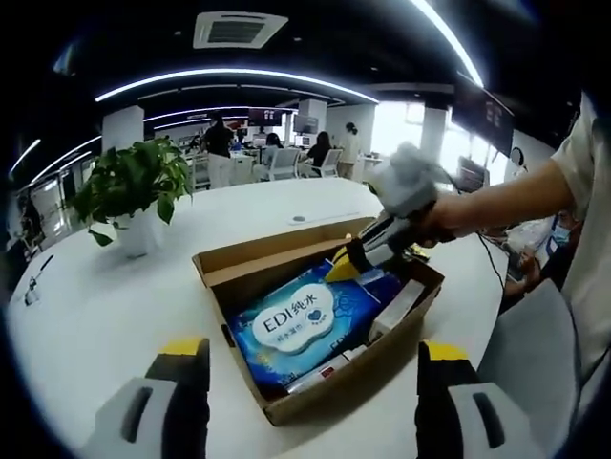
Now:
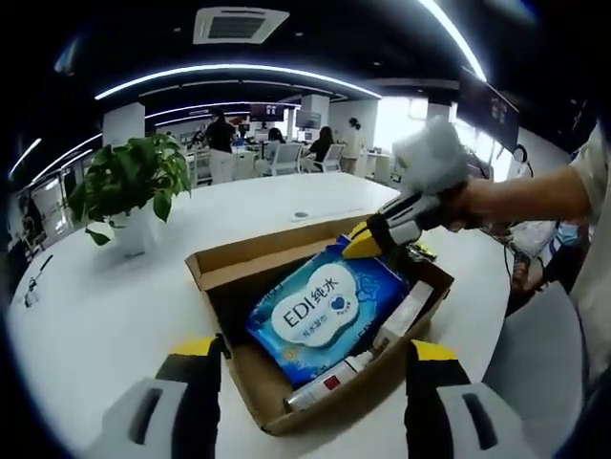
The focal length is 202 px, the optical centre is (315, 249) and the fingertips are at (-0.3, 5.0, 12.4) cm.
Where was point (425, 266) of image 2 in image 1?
[417, 266]
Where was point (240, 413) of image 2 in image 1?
[241, 399]
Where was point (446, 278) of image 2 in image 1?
[437, 277]
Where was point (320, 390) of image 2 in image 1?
[315, 378]
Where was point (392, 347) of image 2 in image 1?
[385, 337]
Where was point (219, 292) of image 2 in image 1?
[222, 288]
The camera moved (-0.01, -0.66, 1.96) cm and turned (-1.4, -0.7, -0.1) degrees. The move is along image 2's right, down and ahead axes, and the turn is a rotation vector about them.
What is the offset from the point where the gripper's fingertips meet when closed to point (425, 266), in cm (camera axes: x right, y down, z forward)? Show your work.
Same point in image 1: (417, 266)
Lens distortion: too large to triangulate
Depth by eye ≈ 27.4 cm
Right of the camera ≈ 16.8 cm
Down from the camera ≈ 2.6 cm
Offset = (right, down, depth) - fingertips = (16.8, 2.6, 27.4) - (-0.3, 5.0, 12.4) = (17.1, -2.4, 15.0) cm
Between the fingers? no
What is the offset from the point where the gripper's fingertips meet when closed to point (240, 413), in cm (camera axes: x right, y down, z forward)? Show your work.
Same point in image 1: (241, 399)
Lens distortion: too large to triangulate
Depth by eye ≈ 15.3 cm
Right of the camera ≈ -8.2 cm
Down from the camera ≈ 17.8 cm
Offset = (right, down, depth) - fingertips = (-8.2, 17.8, 15.3) - (-0.3, 5.0, 12.4) = (-7.9, 12.8, 2.9) cm
Between the fingers? no
